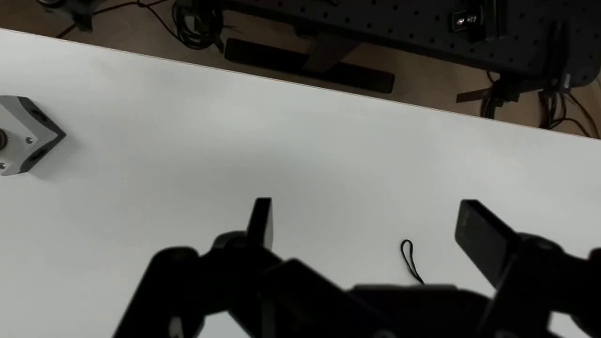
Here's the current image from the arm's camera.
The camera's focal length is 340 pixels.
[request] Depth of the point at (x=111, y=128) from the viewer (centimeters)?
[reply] 49.8
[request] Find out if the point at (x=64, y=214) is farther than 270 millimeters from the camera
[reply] Yes
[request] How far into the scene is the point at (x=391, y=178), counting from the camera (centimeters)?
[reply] 55.4
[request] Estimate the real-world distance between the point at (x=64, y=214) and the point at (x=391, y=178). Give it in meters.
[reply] 0.498
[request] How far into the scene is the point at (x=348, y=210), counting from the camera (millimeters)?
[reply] 553
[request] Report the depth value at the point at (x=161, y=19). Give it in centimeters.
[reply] 124.8
